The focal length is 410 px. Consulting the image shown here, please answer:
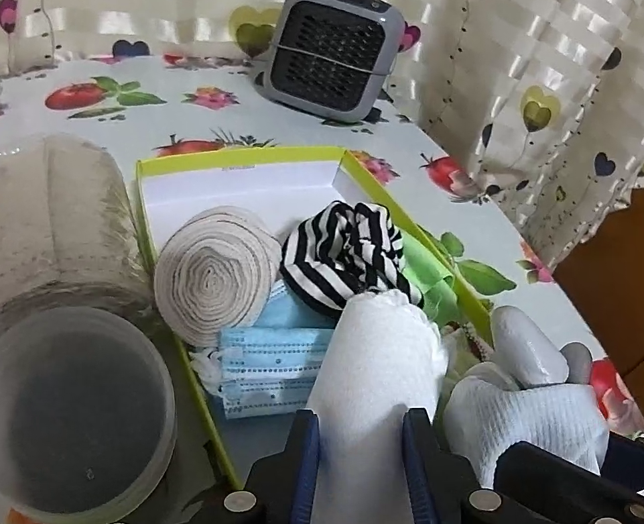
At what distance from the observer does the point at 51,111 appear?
30.9 centimetres

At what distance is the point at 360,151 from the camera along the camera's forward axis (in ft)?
1.249

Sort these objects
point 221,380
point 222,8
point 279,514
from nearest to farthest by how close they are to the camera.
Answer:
point 279,514
point 221,380
point 222,8

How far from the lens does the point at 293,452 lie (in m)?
0.094

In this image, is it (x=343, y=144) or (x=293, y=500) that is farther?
(x=343, y=144)

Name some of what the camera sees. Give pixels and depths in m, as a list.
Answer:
- rolled white towel [377, 389]: 0.123 m
- beige bandage roll [216, 275]: 0.144 m
- grey lid [70, 416]: 0.097 m
- small grey fan heater [330, 51]: 0.358 m
- black-and-white striped cloth [352, 255]: 0.189 m
- paper roll [49, 222]: 0.133 m

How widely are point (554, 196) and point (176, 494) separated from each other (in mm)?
915

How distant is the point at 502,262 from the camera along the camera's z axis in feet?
1.027

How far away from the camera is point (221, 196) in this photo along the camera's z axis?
268 millimetres

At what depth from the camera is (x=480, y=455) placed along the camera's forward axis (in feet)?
0.360

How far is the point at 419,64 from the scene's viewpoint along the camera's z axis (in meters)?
0.546

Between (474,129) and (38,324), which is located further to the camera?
(474,129)

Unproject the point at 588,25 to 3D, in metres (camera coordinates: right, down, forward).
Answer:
(0.383, -0.376, 0.450)

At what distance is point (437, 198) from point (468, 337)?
188 mm

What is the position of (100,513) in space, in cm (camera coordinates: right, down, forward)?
(-6.0, 6.2, 8.1)

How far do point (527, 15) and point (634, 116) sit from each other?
0.388 metres

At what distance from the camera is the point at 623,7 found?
0.422 meters

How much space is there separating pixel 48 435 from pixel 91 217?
0.091m
